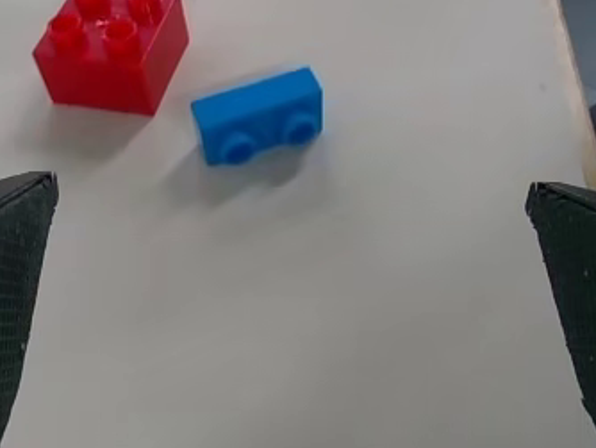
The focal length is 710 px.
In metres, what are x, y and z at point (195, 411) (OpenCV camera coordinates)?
(-0.020, 0.036, 0.140)

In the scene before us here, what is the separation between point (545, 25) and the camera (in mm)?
195

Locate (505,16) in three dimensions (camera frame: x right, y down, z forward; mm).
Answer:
(58, -59, 199)

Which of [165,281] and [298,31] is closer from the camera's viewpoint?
[165,281]

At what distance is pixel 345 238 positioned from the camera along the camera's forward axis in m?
0.163

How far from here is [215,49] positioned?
0.202 metres

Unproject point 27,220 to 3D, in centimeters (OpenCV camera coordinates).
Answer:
(-3.5, 0.0, 8.8)

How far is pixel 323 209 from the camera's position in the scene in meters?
0.168

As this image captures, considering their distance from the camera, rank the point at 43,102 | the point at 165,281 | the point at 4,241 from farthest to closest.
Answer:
1. the point at 43,102
2. the point at 165,281
3. the point at 4,241

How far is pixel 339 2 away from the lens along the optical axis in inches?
8.21

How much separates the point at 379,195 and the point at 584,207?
0.079 m

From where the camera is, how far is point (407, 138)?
0.582 ft

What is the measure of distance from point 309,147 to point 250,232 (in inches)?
1.13

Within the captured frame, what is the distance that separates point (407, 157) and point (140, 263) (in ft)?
0.227

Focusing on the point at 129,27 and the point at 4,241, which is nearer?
the point at 4,241

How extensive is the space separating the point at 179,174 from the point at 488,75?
8.5 centimetres

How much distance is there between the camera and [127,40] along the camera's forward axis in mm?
174

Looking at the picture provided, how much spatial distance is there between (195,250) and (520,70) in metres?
0.097

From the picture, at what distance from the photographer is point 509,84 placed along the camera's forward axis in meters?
0.184

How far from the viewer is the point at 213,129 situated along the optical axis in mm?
167

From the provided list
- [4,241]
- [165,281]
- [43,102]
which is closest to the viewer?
[4,241]

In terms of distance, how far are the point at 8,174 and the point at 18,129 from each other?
0.62 inches
